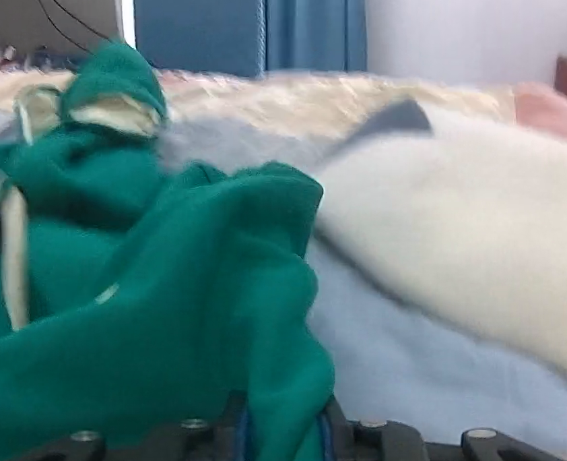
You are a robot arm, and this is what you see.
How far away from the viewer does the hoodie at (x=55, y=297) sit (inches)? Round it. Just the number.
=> 9
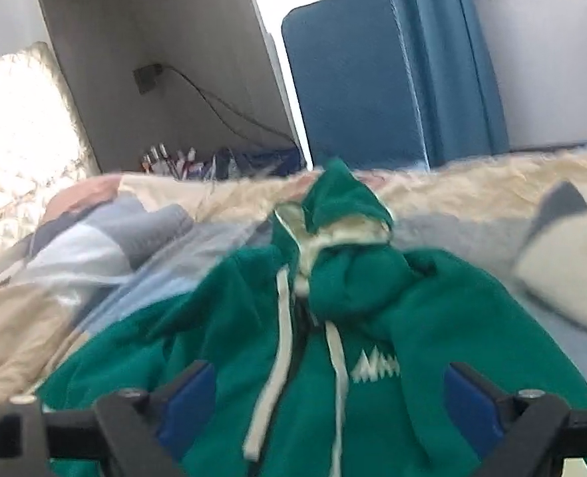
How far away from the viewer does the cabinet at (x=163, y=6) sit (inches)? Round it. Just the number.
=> 59
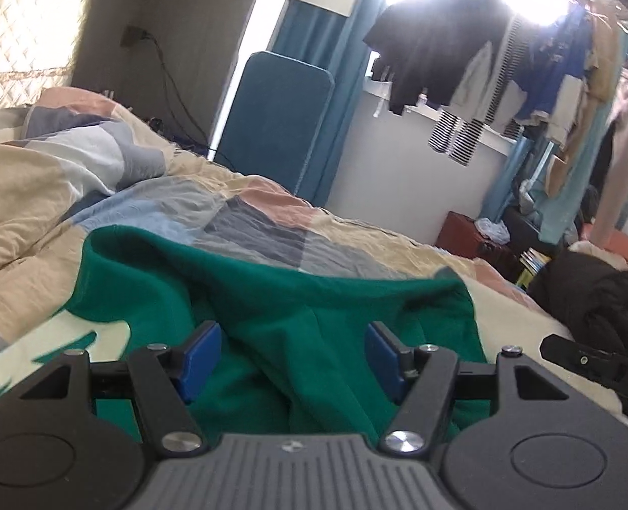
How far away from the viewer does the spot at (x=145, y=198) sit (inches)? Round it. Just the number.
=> 27
